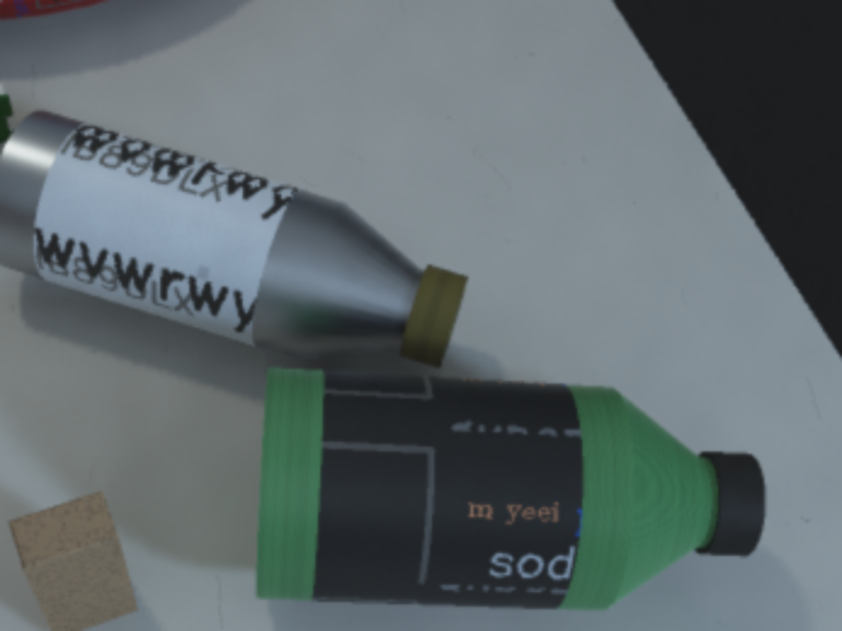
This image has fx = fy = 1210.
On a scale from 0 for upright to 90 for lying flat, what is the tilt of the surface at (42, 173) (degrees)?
70°

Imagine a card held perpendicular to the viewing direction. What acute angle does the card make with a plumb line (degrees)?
56°

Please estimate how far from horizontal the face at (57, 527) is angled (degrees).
0°

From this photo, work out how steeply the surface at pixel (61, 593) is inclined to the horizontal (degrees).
90°

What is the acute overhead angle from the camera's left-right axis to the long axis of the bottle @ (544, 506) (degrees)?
0°

